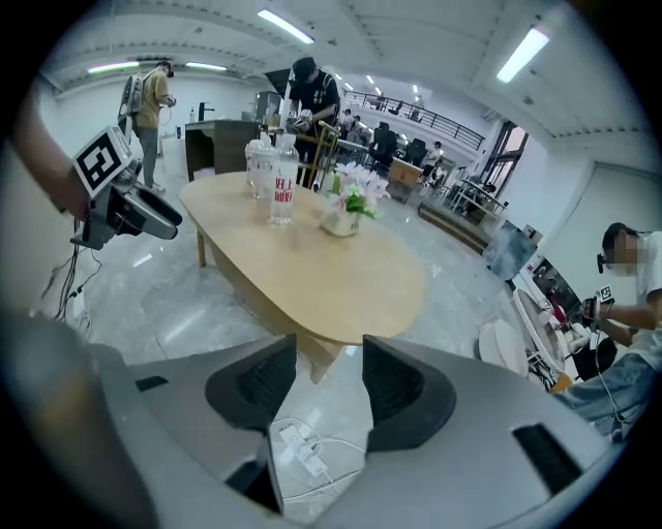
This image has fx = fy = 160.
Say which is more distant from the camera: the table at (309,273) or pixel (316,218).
pixel (316,218)
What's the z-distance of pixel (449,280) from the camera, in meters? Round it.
1.27
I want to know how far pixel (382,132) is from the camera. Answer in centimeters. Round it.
288
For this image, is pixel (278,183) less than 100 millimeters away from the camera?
no
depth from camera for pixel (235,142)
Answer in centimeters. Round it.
101
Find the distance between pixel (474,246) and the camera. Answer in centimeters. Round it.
222
